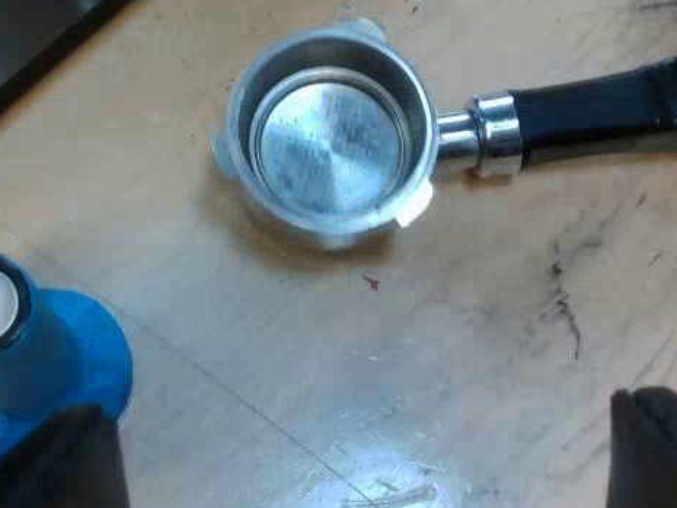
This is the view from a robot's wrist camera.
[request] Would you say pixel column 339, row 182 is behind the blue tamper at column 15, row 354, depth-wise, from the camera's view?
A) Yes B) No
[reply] A)
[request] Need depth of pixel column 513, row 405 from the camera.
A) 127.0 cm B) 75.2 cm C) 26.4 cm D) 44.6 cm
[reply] C)
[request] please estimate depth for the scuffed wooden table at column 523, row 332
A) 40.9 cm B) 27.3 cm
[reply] B)
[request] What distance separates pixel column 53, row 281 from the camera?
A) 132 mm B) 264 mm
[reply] B)
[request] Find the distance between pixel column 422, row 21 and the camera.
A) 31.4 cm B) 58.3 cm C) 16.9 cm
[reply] A)
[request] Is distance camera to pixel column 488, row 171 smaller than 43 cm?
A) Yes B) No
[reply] A)
